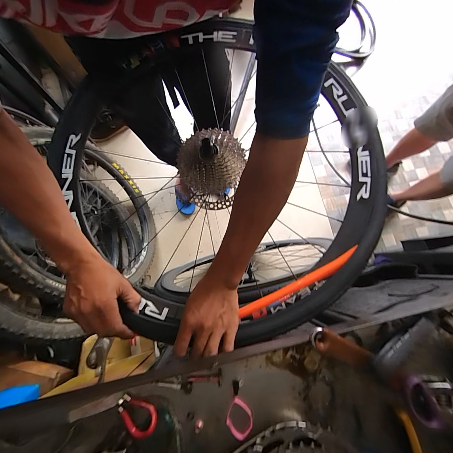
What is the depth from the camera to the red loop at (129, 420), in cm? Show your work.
Opposite edges: (138, 398), (138, 439)
True span parallel to the image plane: about 5.1 cm
Apparent span = 439 - 398 = 41 px
Focal length: about 220 px
Depth = focal length * true span / apparent span = 220 * 5.1 / 41 = 27.4 cm
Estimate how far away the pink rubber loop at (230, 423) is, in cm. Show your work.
Opposite edges: (239, 397), (239, 441)
True span parallel to the image plane: about 5.5 cm
Apparent span = 441 - 397 = 44 px
Depth = focal length * true span / apparent span = 220 * 5.5 / 44 = 27.5 cm
